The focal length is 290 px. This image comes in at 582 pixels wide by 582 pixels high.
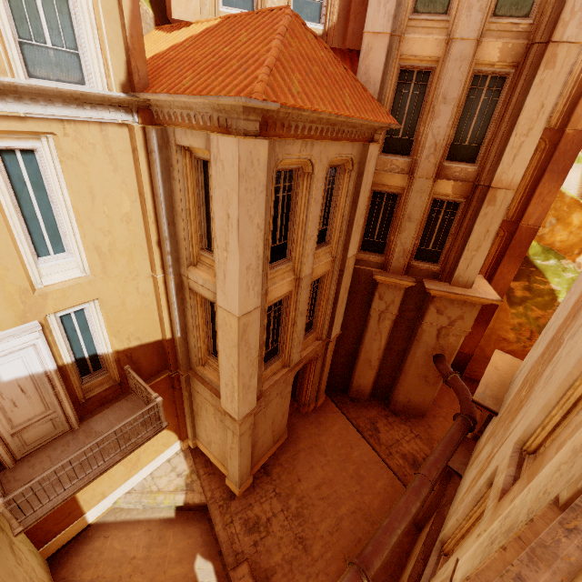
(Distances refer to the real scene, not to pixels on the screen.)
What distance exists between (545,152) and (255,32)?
12.9m

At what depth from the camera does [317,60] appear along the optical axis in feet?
22.6

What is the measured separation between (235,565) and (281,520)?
1.95 m

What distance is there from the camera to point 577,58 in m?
11.0

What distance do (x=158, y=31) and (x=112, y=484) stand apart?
1561 cm

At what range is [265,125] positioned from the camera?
569 cm

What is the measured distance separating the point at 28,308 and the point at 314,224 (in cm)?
729

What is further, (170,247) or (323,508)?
(323,508)

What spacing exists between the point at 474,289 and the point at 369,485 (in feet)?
29.9

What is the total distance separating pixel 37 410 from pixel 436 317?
13742 mm

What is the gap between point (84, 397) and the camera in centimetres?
857

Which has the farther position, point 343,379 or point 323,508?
point 343,379

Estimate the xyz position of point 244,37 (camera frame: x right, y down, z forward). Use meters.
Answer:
(-1.08, -5.84, 6.71)

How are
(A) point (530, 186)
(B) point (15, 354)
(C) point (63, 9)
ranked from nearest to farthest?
(C) point (63, 9) < (B) point (15, 354) < (A) point (530, 186)

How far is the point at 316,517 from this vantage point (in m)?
10.9

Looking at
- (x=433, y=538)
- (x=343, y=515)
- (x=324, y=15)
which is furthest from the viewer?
(x=343, y=515)

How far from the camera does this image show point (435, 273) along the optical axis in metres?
12.1

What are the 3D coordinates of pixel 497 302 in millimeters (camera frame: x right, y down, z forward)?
(7926, 435, 11148)

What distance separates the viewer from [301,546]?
1009 centimetres

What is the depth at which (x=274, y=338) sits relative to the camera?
10.1m

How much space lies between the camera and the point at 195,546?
34.6ft

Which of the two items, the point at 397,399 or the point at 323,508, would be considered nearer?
the point at 323,508

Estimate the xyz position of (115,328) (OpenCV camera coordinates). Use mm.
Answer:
(-5052, 1089, 8398)
